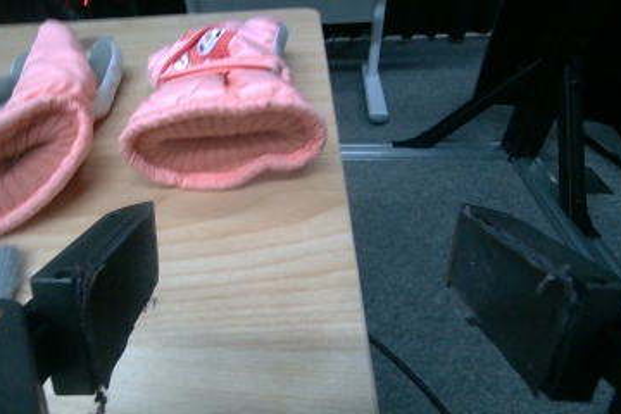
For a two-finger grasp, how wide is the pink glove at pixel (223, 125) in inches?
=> Approximately 3.3 in.
